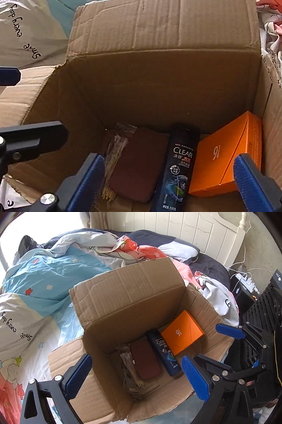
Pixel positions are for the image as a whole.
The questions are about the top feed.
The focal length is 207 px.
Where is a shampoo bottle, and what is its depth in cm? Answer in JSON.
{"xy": [174, 175], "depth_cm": 24.9}
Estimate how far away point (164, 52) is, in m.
0.211
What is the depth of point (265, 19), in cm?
45.4
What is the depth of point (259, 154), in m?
0.188
